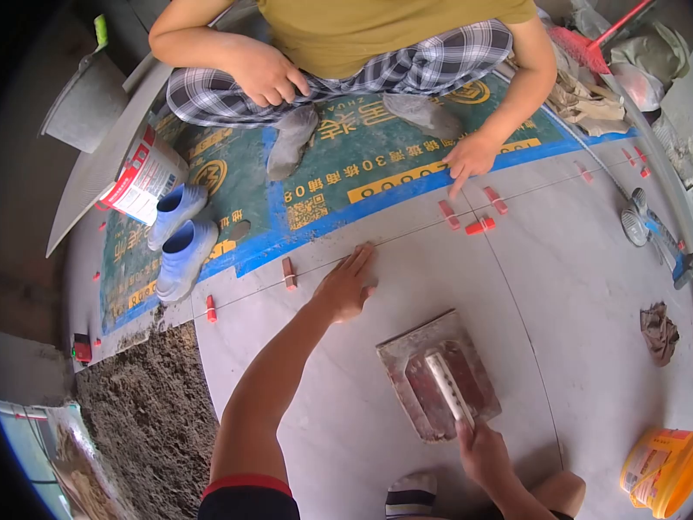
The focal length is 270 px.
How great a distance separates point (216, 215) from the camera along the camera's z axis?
70.4cm

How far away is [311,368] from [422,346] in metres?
0.237

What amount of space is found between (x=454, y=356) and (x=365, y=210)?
364 millimetres

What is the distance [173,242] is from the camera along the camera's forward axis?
63.3 centimetres

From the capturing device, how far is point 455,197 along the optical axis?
546 millimetres

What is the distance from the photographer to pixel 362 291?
51.1 centimetres

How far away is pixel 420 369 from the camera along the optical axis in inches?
15.64

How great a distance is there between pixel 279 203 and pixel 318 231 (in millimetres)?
142

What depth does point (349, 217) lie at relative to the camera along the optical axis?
0.596 m

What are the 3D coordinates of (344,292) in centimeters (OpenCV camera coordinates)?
(-0.5, 6.0, 48.9)

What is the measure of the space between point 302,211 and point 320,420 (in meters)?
0.471

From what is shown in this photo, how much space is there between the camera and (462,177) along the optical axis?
1.686 ft

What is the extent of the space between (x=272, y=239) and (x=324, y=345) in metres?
0.281

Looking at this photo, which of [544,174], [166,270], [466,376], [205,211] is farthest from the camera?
[205,211]

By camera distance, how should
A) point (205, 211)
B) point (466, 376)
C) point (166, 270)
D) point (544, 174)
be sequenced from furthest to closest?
1. point (205, 211)
2. point (166, 270)
3. point (544, 174)
4. point (466, 376)

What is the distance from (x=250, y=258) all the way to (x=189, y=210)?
0.276 meters

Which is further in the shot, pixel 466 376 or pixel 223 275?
pixel 223 275

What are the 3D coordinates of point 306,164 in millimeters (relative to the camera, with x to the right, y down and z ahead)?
(-111, -250, 668)

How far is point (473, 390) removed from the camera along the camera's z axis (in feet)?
1.213

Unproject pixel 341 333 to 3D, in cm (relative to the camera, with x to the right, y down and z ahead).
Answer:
(-1.2, 14.7, 52.2)

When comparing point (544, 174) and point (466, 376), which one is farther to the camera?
point (544, 174)

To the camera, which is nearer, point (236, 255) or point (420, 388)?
point (420, 388)

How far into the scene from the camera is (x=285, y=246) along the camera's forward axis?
24.14 inches
